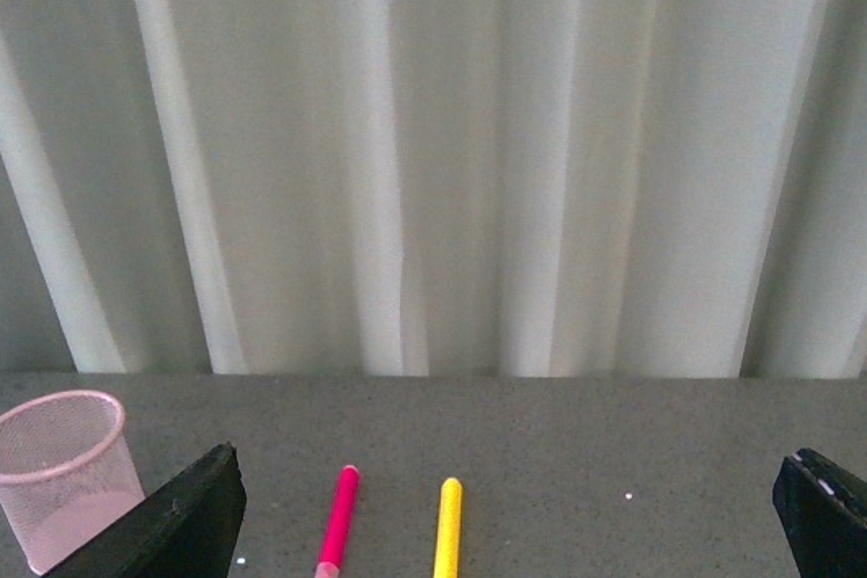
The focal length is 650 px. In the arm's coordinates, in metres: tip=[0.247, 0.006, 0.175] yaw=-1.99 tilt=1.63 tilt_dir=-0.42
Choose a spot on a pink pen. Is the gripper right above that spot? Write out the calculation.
Pink pen: pixel (333, 539)
Where the gripper would land: below the picture
Gap right in the picture ≈ -0.096 m
Gap up in the picture ≈ 0.257 m
Picture right, in the arm's axes = (cos(yaw), sin(yaw)) = (cos(-1.99), sin(-1.99)) = (-0.407, -0.913)
Picture up, in the arm's axes = (-sin(yaw), cos(yaw)) = (0.913, -0.407)
Move = gap right * picture right + gap up * picture up = -0.096 * (-0.407, -0.913) + 0.257 * (0.913, -0.407) = (0.274, -0.017) m
Target = tip + move = (0.247, 0.006) + (0.274, -0.017) = (0.521, -0.011) m
Length of the move = sqrt(0.274^2 + (-0.017)^2) = 0.275 m
Lined up (within 0.02 m)? 0.275 >= 0.02, so no
